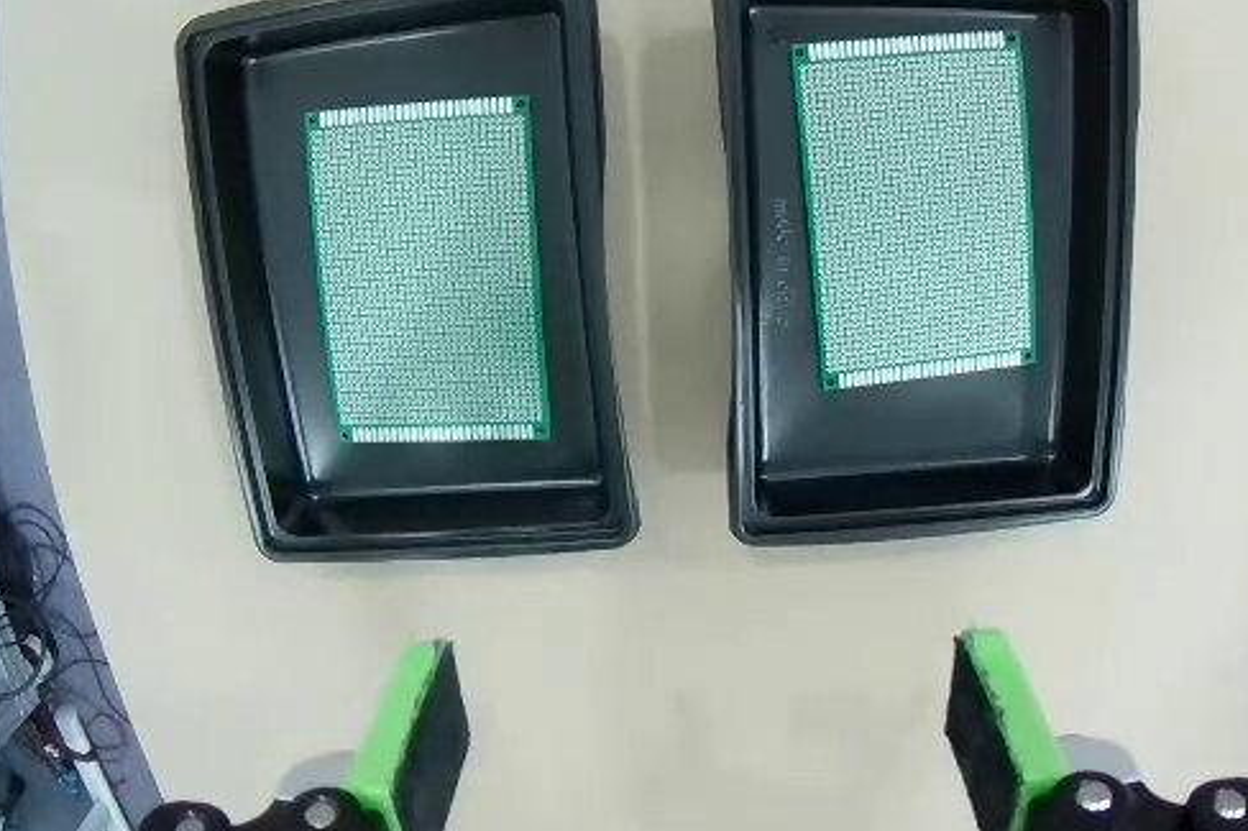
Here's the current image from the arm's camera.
what length is the thin green circuit board at 914,124
Roughly is fine. Don't use digits.

twelve centimetres

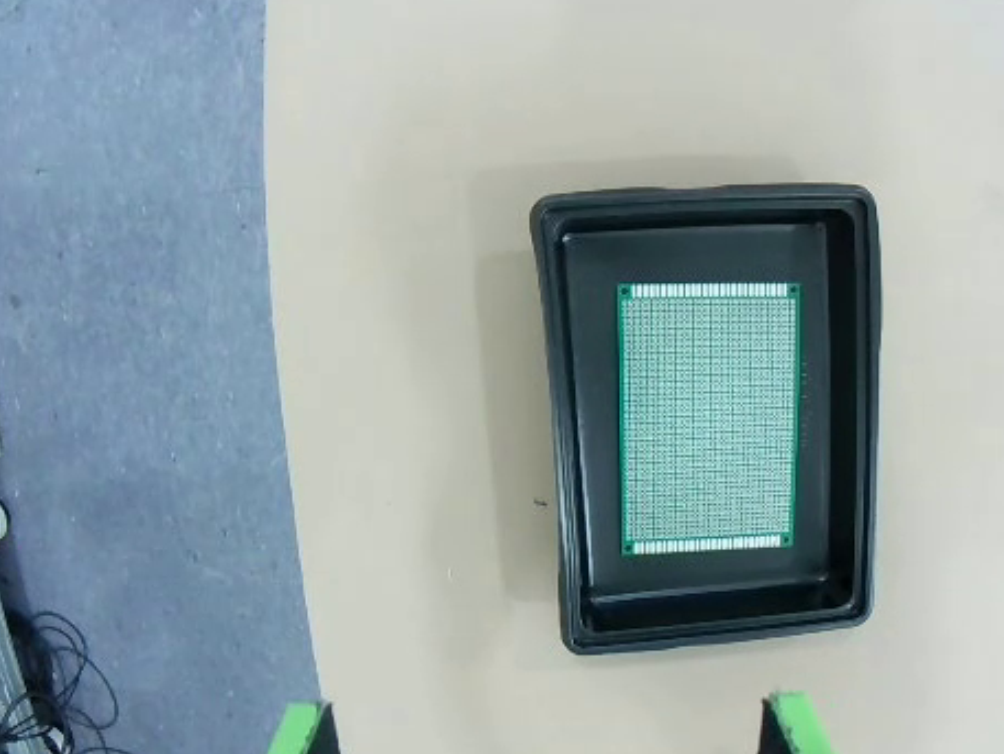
what length is the green board at 708,379
Roughly is fine. Don't use digits.

twelve centimetres

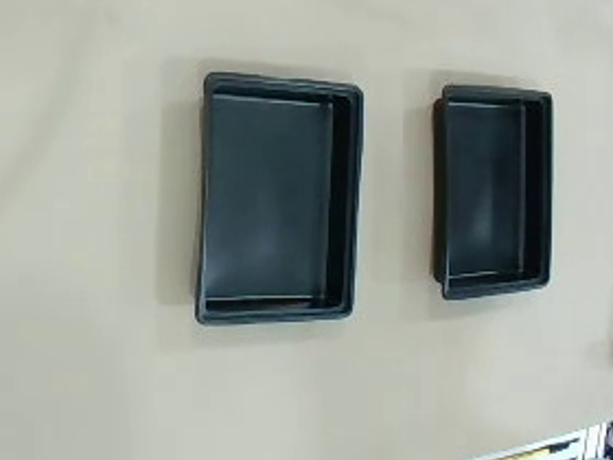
what length is the black tray at 283,139
Roughly is fine. Don't use digits.

nineteen centimetres

